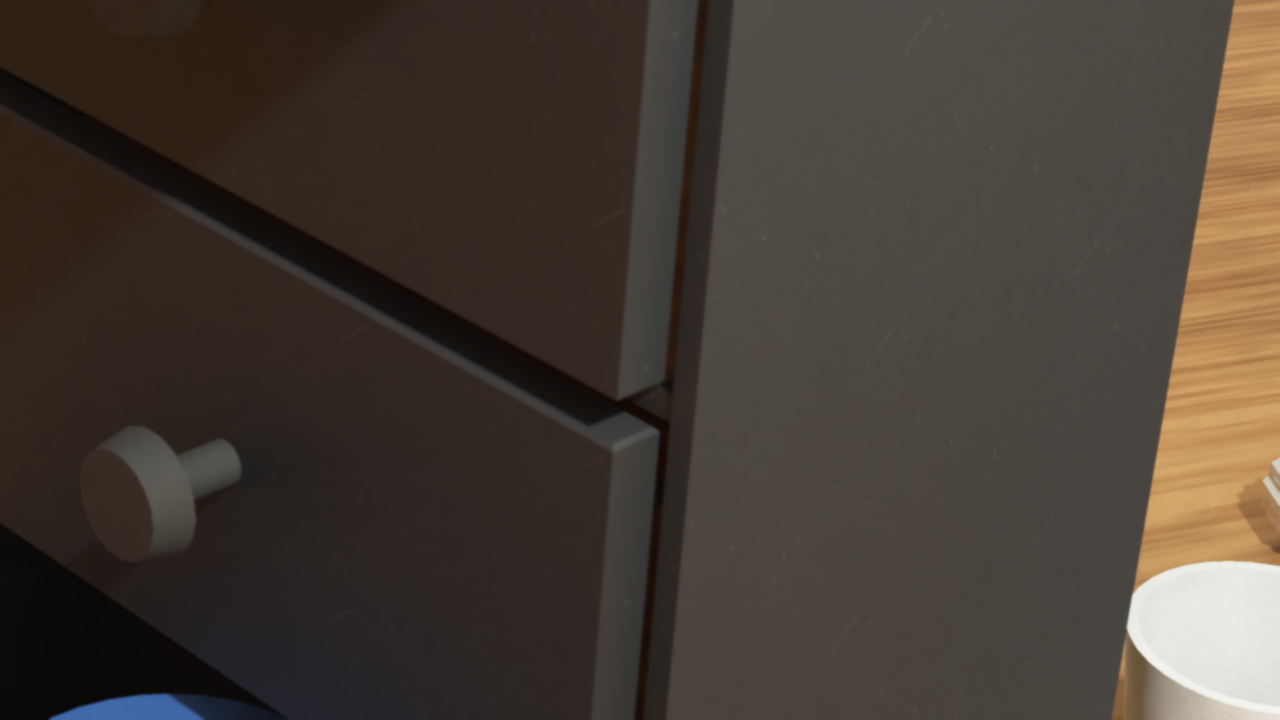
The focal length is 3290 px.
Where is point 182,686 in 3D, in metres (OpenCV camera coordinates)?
(-0.110, 0.078, 0.789)

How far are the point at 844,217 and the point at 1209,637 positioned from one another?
29.0 centimetres

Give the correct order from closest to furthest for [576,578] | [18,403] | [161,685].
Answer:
[576,578] < [18,403] < [161,685]

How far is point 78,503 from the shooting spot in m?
0.72

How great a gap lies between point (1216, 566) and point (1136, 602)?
0.03m

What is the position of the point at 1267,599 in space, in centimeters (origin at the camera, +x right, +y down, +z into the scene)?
(16.1, 6.1, 84.3)

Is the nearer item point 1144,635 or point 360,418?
point 360,418

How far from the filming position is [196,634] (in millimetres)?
701

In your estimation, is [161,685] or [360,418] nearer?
[360,418]

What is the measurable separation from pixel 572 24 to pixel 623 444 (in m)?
0.08

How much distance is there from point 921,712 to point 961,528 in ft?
0.14

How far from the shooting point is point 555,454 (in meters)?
0.60

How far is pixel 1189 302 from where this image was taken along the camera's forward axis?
3.823ft

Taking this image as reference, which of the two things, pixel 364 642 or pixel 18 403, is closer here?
pixel 364 642

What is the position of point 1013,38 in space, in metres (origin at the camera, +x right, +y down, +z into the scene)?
(0.070, -0.060, 0.614)

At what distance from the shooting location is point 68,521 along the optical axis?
0.72m

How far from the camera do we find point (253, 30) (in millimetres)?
625

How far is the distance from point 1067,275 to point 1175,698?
0.17m

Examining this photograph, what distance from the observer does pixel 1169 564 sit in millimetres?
1004

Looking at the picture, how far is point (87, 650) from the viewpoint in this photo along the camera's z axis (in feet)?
2.65

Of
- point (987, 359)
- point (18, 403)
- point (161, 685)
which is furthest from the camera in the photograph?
point (161, 685)

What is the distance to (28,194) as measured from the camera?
69.7 centimetres

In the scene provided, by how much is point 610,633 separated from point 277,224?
11.3 cm
